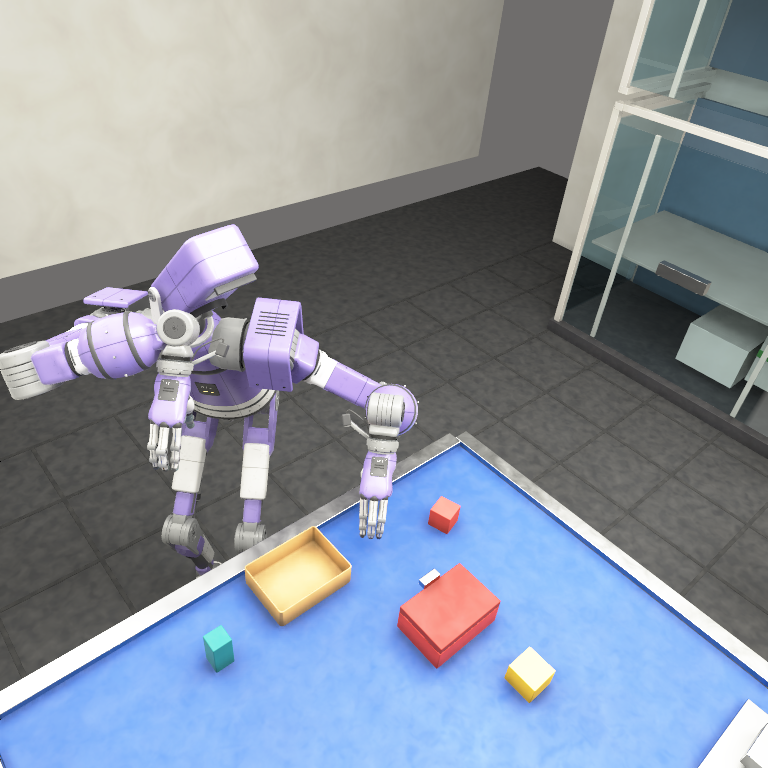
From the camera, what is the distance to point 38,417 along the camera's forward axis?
2.885 metres

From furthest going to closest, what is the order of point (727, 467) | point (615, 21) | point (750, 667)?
point (615, 21), point (727, 467), point (750, 667)

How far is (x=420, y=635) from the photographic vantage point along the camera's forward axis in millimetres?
1202

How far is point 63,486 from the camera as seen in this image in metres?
2.596

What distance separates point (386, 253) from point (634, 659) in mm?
3400

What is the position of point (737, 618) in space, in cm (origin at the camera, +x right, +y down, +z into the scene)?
(126.3, 83.8, 236.3)

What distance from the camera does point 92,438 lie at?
2.812 meters

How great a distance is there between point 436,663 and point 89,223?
357.6 cm

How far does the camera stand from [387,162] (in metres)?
5.220

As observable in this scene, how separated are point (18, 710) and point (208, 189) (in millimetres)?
3721

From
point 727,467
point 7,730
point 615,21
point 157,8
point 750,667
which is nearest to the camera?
point 7,730

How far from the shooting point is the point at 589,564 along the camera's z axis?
1.413m

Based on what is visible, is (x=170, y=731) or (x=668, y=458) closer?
(x=170, y=731)

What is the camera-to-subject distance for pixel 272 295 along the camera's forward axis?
12.513ft

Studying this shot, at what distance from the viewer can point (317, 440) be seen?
9.541ft

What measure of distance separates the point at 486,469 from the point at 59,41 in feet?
10.459

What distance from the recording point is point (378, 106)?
15.980ft

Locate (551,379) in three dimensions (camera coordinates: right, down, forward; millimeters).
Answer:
(859, -23, 3390)

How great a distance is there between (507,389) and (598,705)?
220.4cm

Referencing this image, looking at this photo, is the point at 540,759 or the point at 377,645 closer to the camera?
the point at 540,759

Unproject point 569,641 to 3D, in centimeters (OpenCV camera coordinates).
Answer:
(35.5, 49.3, 126.8)

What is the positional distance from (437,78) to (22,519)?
4.279 metres

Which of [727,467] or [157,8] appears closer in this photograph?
[727,467]
